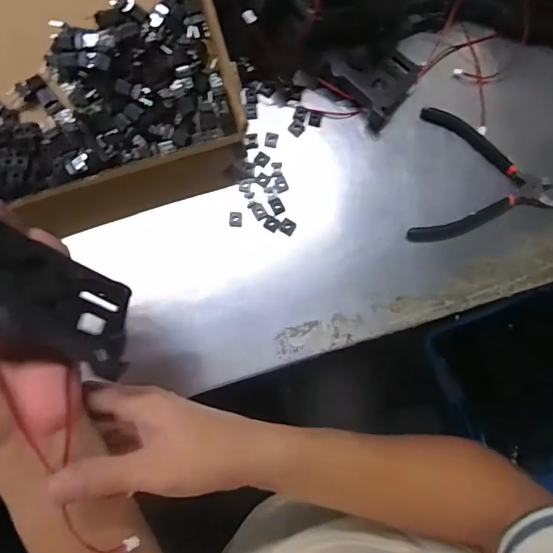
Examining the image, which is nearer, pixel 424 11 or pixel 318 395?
pixel 424 11

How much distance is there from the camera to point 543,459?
38.68 inches

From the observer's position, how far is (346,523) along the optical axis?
398mm

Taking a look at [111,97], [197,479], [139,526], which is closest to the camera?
[197,479]

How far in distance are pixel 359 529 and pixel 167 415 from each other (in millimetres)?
222

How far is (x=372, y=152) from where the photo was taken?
437 mm

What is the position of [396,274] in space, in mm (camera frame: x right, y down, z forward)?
(111, -2, 414)

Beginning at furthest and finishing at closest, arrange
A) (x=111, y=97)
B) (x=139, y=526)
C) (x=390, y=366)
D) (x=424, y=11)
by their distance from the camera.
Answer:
1. (x=390, y=366)
2. (x=424, y=11)
3. (x=111, y=97)
4. (x=139, y=526)

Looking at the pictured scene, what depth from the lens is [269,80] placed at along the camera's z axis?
1.440 ft

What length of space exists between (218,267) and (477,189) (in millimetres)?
252

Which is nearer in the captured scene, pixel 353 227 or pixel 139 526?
pixel 139 526

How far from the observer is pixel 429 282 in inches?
16.19

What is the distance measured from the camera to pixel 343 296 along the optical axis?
1.348 ft

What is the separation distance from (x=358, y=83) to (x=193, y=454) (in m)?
0.349

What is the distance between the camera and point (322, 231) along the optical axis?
0.417m

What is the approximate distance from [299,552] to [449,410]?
55.2cm

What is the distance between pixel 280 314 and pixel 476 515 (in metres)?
0.225

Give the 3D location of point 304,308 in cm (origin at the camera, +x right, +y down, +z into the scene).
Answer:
(2.6, 2.9, 41.0)

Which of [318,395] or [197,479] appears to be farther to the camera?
[318,395]

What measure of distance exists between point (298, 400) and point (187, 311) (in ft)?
1.836

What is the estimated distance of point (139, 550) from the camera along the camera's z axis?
316 mm

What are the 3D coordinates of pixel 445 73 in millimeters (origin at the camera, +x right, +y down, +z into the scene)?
(169, -202, 451)

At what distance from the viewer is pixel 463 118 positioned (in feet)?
1.447
